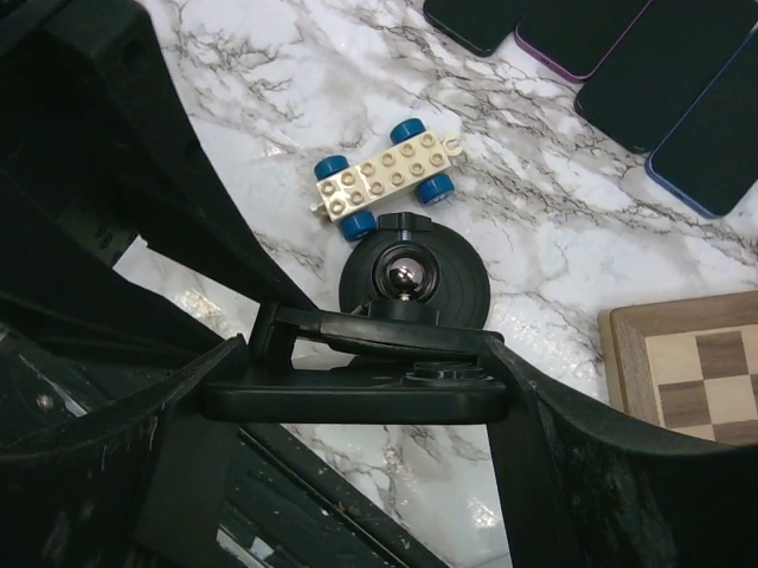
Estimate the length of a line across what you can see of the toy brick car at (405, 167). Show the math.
Actual size ~ 12.3 cm
Endpoints: (314, 212), (457, 143)
Size in the image = sqrt((457 - 314)**2 + (212 - 143)**2) = 159 px
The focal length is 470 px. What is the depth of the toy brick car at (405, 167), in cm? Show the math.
Distance from the camera = focal length * actual size / size in the image = 470 * 12.3 / 159 = 36.4 cm
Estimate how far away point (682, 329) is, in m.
0.317
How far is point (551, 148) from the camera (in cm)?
35.9
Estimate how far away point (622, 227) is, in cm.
35.0
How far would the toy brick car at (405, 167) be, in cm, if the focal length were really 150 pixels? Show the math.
Distance from the camera = focal length * actual size / size in the image = 150 * 12.3 / 159 = 11.6 cm
